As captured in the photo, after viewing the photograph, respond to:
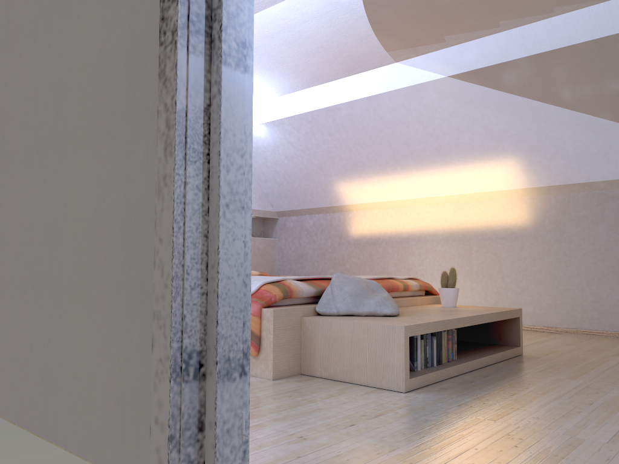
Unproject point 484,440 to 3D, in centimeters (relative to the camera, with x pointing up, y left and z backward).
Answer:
(-69, -58, -178)

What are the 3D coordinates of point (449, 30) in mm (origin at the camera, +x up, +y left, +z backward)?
(1537, -1067, -4088)

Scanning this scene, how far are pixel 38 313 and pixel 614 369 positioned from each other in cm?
298

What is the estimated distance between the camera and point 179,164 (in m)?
1.10

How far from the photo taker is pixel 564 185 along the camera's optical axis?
4711 millimetres

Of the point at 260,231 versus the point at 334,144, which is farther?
the point at 260,231

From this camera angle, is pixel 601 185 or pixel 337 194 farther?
pixel 337 194

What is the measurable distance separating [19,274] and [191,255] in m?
1.26

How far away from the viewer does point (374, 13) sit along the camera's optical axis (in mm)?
3821

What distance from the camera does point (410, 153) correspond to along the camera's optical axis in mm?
5328

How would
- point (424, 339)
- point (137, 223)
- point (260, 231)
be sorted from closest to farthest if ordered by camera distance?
point (137, 223)
point (424, 339)
point (260, 231)

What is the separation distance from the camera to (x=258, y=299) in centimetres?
283

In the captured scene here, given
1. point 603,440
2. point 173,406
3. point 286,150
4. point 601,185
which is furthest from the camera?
point 286,150

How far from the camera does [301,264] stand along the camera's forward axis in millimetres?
6807

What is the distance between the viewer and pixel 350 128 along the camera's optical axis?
5.50m

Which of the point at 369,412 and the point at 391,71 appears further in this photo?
the point at 391,71

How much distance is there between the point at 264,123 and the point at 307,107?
694mm

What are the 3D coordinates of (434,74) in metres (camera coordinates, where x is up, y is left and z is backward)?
(1.36, -1.08, -4.62)

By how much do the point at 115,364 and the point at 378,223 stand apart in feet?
15.6

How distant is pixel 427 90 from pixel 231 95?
392 centimetres

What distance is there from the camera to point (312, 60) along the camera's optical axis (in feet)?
15.4

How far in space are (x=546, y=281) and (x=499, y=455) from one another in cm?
356

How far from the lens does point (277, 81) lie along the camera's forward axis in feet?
17.1
